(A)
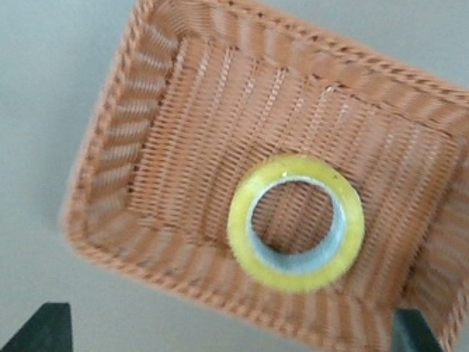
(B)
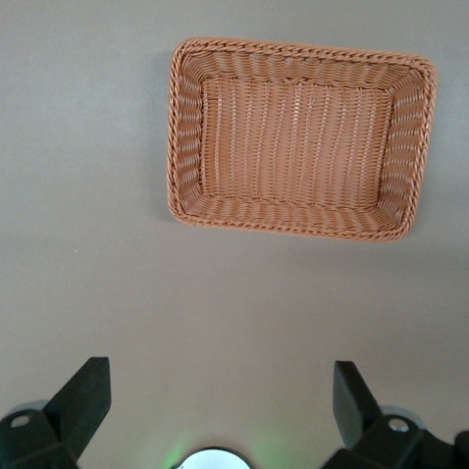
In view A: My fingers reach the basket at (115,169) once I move 5 inches to the left, 0 inches up and 12 inches forward.
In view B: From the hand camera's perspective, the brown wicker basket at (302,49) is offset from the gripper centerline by 11 inches up.
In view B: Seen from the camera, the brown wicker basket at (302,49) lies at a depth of 19 inches.
